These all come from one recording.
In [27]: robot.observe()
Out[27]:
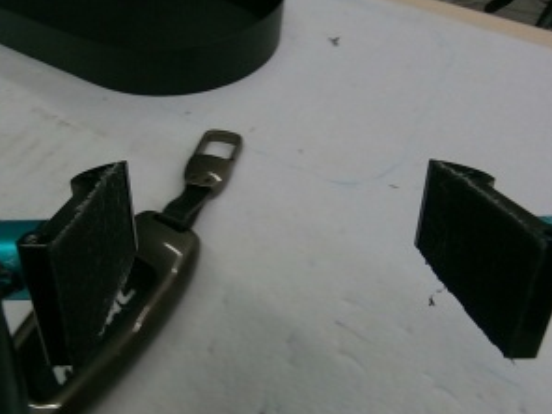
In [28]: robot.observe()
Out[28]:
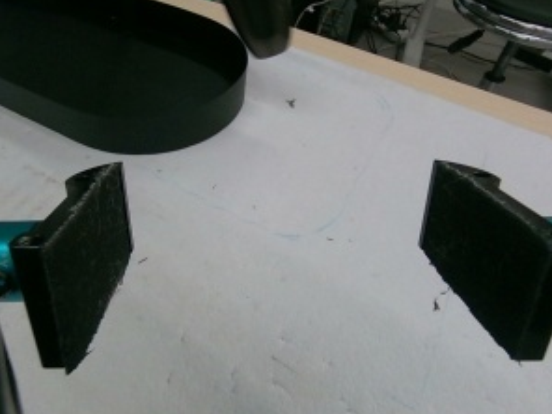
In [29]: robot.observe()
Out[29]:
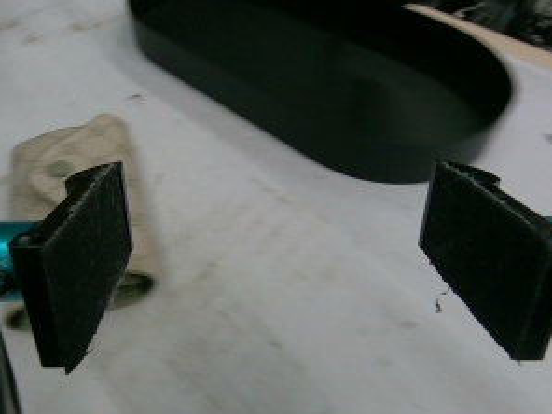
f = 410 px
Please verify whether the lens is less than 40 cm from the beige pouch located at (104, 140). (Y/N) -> Y.
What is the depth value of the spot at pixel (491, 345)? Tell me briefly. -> Maybe 17.7 cm.
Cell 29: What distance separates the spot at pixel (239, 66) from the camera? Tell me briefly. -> It's about 30.3 cm away.
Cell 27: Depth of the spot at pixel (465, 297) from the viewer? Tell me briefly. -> Somewhere near 9.8 cm.
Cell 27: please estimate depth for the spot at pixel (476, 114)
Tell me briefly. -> Its depth is about 24.2 cm.
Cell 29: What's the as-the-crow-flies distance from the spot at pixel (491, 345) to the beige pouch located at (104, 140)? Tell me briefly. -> Straight line: 20.2 cm.
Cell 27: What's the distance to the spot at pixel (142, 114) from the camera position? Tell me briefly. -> I'd estimate 21.9 cm.
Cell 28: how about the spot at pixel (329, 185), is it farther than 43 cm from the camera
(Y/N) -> N.
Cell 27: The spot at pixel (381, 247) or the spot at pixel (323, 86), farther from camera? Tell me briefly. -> I think the spot at pixel (323, 86).
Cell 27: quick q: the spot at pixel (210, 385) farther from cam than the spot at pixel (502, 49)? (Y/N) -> N.
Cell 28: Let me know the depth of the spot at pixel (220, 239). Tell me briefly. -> Its depth is about 22.7 cm.
